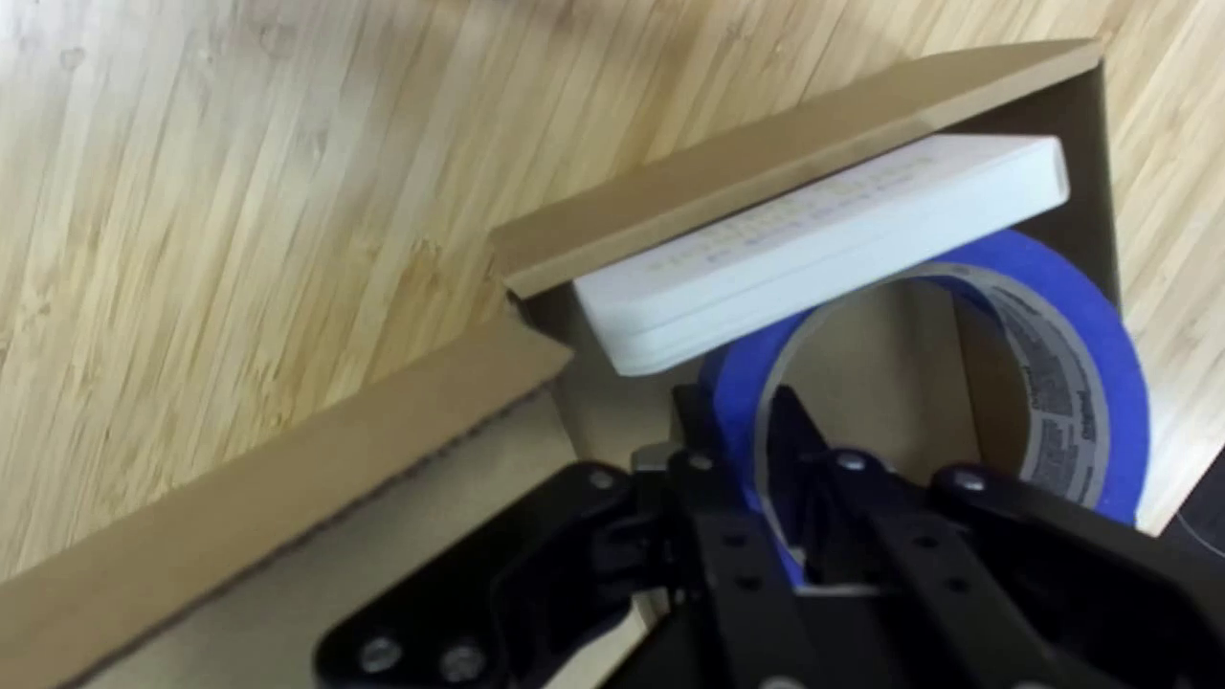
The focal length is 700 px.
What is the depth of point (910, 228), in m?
0.14
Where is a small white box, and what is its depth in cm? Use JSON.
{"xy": [823, 253], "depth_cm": 13.5}
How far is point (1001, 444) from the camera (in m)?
0.26
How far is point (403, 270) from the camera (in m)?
0.21
